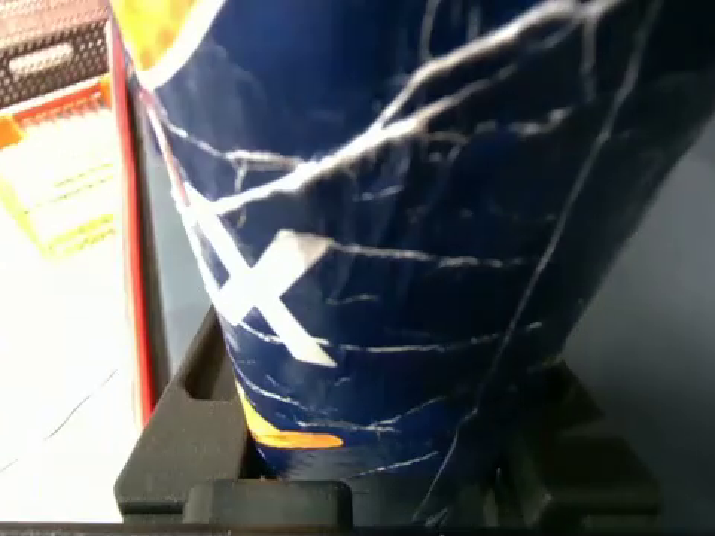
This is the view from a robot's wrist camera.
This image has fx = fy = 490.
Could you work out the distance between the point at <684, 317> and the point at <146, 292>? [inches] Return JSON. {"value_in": 9.5}
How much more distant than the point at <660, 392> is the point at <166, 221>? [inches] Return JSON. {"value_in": 2.4}
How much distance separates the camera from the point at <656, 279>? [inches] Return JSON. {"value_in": 9.2}
